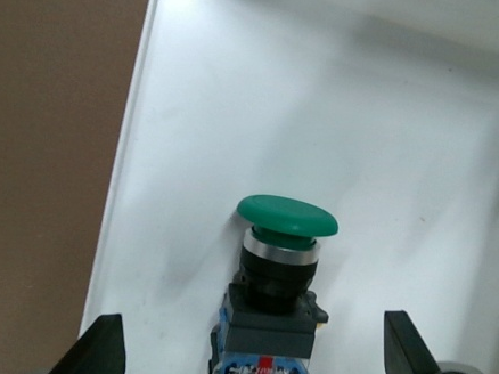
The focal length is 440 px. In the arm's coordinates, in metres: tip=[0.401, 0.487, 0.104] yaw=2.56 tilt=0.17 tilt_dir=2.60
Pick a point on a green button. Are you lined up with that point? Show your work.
Green button: at (278, 285)
Going straight down, the gripper lands at: (253, 319)
Gap right in the picture ≈ 0.009 m
Gap up in the picture ≈ 0.013 m
Picture right, in the arm's axes = (cos(yaw), sin(yaw)) = (cos(2.56), sin(2.56)) = (-0.836, 0.549)
Picture up, in the arm's axes = (-sin(yaw), cos(yaw)) = (-0.549, -0.836)
Move = gap right · picture right + gap up · picture up = 0.009 · (-0.836, 0.549) + 0.013 · (-0.549, -0.836) = (-0.015, -0.006) m
Goal = tip + move = (0.401, 0.487) + (-0.015, -0.006) = (0.386, 0.481) m
Distance to move = √((-0.015)² + (-0.006)²) = 0.016 m
Lined up (within 0.02 m)? 0.016 < 0.02, so yes
